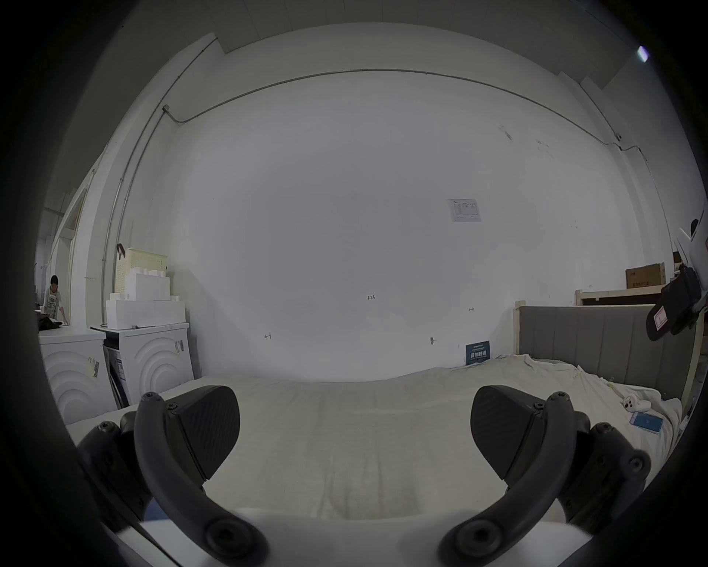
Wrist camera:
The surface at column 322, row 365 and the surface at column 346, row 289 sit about eighteen inches from each other.
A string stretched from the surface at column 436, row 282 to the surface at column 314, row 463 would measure forty-two inches.
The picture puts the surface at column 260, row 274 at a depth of forty-eight inches.
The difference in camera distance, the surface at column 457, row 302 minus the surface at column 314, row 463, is twenty-nine inches.
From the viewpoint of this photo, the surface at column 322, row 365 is forty-six inches away.
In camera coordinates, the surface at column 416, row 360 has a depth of forty-five inches.
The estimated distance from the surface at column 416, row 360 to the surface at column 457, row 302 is seventeen inches.
